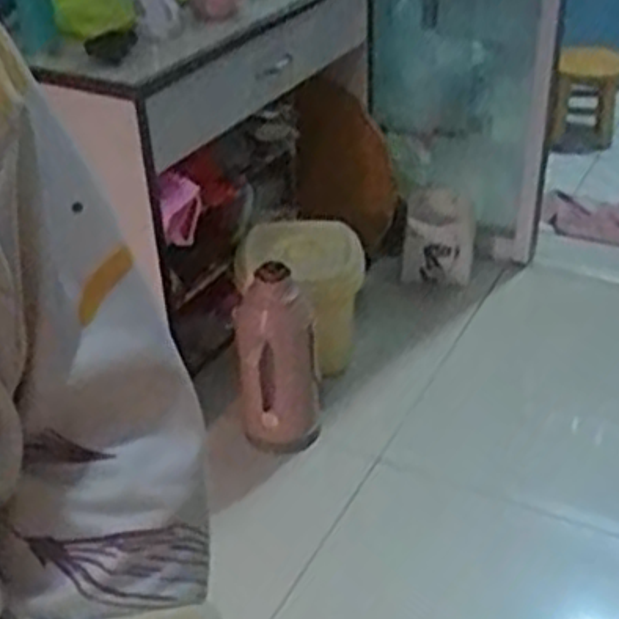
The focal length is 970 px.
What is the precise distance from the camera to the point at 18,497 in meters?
0.333

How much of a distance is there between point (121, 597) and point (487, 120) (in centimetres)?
186.4

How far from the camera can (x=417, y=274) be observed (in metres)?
2.115

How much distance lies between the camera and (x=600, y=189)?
2.587 metres

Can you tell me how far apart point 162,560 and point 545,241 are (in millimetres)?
2271

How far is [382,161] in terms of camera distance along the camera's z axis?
204.5cm

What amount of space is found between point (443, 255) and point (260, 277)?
0.578 metres

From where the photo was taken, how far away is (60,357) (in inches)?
12.33

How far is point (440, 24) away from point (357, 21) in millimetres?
252

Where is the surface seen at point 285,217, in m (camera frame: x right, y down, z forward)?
(-0.051, -0.190, 2.023)

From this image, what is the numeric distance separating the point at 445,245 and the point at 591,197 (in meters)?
0.607

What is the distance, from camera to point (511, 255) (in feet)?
7.429

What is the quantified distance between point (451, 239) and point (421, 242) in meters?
0.102

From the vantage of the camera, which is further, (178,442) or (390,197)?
(390,197)

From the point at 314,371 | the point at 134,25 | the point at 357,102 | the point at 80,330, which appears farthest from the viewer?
the point at 357,102

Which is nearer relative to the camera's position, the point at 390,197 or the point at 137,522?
the point at 137,522

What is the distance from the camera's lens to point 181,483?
0.337m

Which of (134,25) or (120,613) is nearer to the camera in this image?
(120,613)

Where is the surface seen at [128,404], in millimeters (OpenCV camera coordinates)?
(-63, 33, 330)

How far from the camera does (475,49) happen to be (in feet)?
6.523

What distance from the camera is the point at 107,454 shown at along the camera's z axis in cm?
33.2

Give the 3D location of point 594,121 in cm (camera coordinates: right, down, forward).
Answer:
(73.8, -48.5, 256.4)

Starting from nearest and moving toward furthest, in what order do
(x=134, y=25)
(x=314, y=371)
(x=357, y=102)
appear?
(x=134, y=25) → (x=314, y=371) → (x=357, y=102)
